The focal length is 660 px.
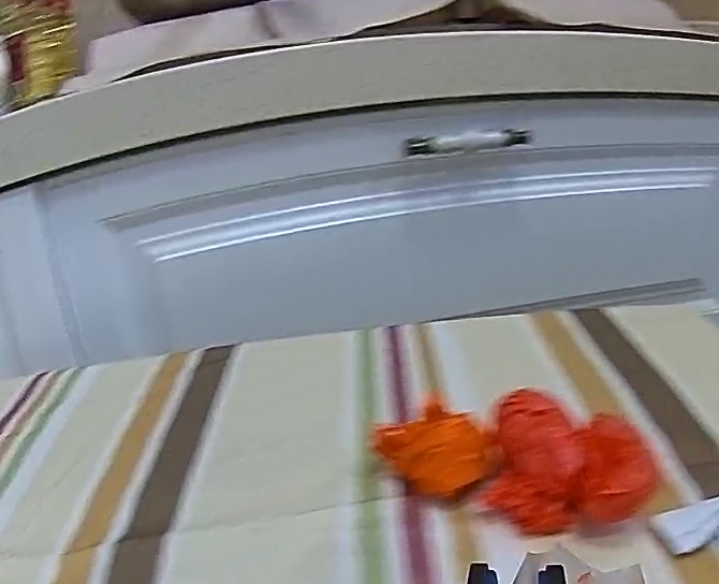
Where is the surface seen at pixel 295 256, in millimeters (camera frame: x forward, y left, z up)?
(615, 60, 34)

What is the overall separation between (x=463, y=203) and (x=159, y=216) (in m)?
0.283

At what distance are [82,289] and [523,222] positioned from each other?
1.411 feet

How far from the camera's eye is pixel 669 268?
2.284 ft

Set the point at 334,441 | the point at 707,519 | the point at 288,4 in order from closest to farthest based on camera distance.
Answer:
1. the point at 707,519
2. the point at 334,441
3. the point at 288,4

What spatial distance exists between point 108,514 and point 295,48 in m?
0.389

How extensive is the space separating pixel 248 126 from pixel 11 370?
31.7 centimetres

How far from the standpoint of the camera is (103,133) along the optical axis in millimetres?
531

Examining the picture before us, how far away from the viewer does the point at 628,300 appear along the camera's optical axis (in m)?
0.700

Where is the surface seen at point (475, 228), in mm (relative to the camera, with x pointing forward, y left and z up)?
(637, -111, 63)

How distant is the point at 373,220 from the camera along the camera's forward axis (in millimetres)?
616

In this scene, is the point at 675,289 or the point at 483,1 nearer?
the point at 483,1

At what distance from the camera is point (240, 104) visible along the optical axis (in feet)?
1.791

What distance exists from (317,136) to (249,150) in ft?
0.197

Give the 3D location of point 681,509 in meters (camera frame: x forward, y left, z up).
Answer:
(0.253, -0.139, -0.093)

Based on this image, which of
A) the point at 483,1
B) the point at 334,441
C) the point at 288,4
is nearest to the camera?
the point at 334,441

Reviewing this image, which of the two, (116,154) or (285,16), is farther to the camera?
(285,16)

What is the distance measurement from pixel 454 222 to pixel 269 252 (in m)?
0.176

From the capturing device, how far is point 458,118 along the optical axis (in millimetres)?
593

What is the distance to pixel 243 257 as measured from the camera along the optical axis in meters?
0.608

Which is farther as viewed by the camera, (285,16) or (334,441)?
(285,16)

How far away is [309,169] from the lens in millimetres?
589

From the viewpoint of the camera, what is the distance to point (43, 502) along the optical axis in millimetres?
348
